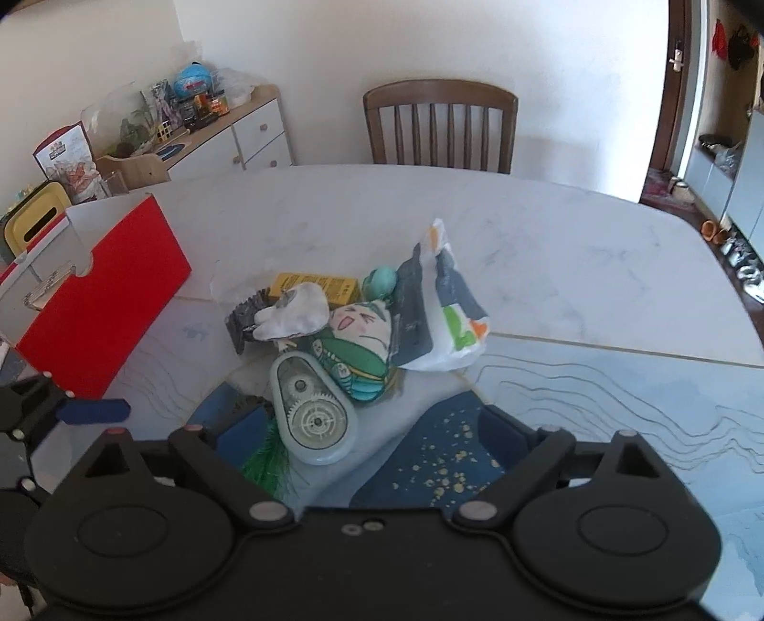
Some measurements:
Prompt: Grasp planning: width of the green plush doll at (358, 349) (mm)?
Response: around 54 millimeters

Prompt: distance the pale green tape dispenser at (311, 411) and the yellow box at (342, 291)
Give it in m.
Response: around 0.101 meters

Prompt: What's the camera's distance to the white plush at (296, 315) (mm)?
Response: around 236 millimeters

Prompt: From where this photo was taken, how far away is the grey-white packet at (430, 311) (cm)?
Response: around 23.0 centimeters

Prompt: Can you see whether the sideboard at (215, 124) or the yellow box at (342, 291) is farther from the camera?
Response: the sideboard

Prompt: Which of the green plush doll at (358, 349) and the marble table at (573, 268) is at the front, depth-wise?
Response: the green plush doll

